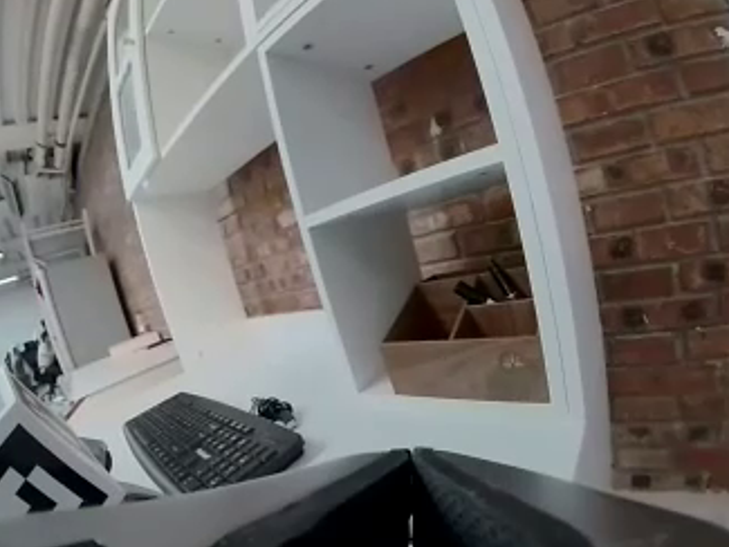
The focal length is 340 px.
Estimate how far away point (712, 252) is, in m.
0.420
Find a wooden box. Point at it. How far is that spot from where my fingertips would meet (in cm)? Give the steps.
Where the fingertips would meet: at (389, 443), depth ≈ 10.7 cm
Wooden box: at (481, 357), depth ≈ 33.2 cm
Ahead = object depth - fingertip depth = 33.2 - 10.7 = 22.5 cm
Right of the fingertips ≈ 7.7 cm
Down from the fingertips ≈ 2.1 cm
Straight-line distance = √(ahead² + right² + down²) = √(22.5² + 7.7² + 2.1²) = 23.9 cm
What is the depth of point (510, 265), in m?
0.607
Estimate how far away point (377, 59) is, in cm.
48.2
